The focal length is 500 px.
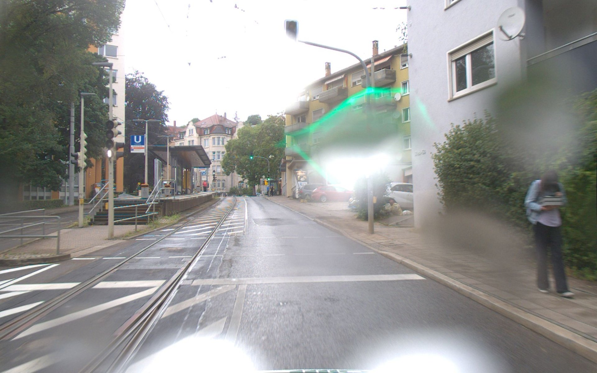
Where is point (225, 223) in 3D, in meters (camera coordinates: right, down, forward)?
(-3.19, 1.57, 20.69)

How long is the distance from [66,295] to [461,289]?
577cm

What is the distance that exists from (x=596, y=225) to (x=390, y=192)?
1667 centimetres

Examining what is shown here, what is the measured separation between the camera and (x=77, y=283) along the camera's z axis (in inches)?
317

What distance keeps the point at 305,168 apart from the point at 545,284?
55.9m

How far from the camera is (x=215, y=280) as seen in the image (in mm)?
8179

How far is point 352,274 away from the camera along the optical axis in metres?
8.57

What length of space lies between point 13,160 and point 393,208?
21728 mm

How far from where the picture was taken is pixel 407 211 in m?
22.3

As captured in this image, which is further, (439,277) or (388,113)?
(388,113)

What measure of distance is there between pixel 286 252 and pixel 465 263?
13.2 ft

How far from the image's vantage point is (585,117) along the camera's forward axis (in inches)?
307

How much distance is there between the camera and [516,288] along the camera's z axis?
22.7 ft

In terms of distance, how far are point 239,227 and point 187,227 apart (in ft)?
6.49

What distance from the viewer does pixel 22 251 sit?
40.4 feet

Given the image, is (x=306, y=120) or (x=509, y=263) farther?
(x=306, y=120)

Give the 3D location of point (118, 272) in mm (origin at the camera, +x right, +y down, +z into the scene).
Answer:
(-3360, 1536, 9139)

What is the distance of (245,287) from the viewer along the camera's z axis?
773 centimetres

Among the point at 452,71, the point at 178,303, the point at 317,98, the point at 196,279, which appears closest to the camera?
the point at 178,303

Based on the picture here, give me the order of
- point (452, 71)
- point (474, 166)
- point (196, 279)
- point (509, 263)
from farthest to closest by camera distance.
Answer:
point (452, 71) → point (474, 166) → point (509, 263) → point (196, 279)

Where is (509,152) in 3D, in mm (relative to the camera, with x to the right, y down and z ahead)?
(3963, -571, 9636)

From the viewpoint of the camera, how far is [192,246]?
13.0 m
